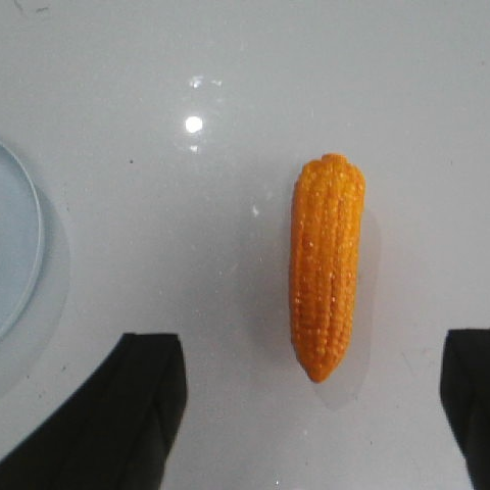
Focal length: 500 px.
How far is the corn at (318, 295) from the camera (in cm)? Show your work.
Real size: about 14.0 cm
Edge pixels: (311, 378), (332, 154)
Apparent size = sqrt((332 - 311)^2 + (378 - 154)^2) = 225 px
Depth = focal length * real size / apparent size = 500 * 14.0 / 225 = 31.1 cm
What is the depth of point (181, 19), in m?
0.403
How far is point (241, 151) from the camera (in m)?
0.368
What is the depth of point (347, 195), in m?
0.310
